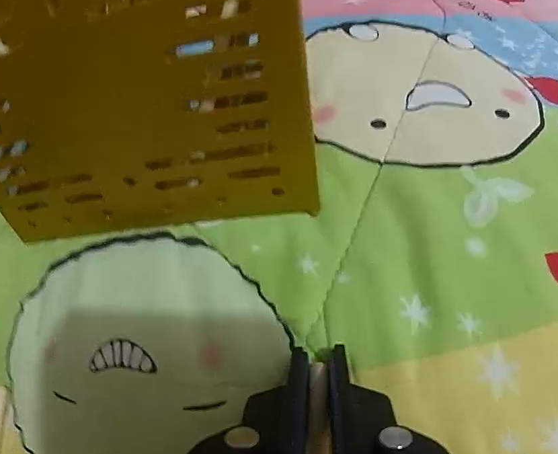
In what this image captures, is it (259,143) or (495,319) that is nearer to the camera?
(495,319)

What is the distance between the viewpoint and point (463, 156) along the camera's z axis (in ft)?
0.547

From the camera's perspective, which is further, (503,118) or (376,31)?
(376,31)

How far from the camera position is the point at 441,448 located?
0.214 feet

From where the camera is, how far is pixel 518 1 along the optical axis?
0.921ft

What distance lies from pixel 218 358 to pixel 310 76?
0.532 feet

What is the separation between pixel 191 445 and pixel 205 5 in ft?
0.425

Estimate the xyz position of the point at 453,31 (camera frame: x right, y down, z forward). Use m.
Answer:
(0.115, -0.134, 0.241)

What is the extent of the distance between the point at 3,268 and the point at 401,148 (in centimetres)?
19.6

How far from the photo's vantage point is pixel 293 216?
166mm

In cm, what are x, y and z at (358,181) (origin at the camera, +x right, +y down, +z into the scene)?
(3.3, -1.9, 17.1)

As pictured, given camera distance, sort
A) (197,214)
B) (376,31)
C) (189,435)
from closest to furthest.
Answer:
(189,435) < (197,214) < (376,31)

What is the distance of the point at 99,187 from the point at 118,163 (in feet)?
0.053

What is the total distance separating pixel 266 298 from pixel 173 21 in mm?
96

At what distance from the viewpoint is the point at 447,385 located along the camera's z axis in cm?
11.1

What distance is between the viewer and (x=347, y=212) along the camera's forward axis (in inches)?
6.37

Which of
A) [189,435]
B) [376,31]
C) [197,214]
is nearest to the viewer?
[189,435]

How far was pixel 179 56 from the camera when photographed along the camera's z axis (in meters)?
0.118

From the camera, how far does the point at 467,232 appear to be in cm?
14.2

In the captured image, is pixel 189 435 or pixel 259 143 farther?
pixel 259 143

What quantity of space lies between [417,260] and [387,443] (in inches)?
3.23

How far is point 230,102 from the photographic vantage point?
13.1cm

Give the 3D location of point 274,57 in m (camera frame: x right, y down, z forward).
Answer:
(-0.002, -0.052, 0.120)
